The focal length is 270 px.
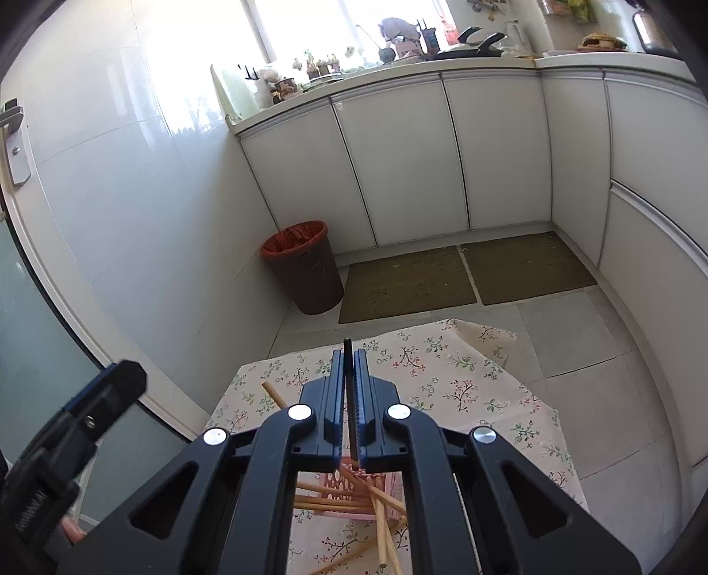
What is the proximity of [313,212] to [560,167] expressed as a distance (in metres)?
1.034

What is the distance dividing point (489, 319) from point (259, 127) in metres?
1.078

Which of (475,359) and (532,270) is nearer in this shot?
(475,359)

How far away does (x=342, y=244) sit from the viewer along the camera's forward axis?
118.4 centimetres

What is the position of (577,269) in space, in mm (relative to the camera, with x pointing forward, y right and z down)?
(776, 877, -90)

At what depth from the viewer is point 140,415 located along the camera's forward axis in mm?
350

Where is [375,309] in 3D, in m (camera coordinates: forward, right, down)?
(0.986, 0.093, 0.061)

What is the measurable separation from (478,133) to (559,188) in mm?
396

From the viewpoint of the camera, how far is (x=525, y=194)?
892 millimetres

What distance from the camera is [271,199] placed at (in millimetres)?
1076

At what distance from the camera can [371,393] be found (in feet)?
0.293

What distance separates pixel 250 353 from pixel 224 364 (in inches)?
5.40

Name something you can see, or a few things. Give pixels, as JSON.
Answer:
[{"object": "dark chopstick", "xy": [351, 398]}]

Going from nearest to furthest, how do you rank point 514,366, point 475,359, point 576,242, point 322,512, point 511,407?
point 322,512, point 511,407, point 475,359, point 514,366, point 576,242

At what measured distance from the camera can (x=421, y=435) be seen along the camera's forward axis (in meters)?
0.066

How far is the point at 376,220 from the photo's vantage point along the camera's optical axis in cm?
108.7

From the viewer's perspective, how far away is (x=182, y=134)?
2.043ft

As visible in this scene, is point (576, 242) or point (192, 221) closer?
point (192, 221)
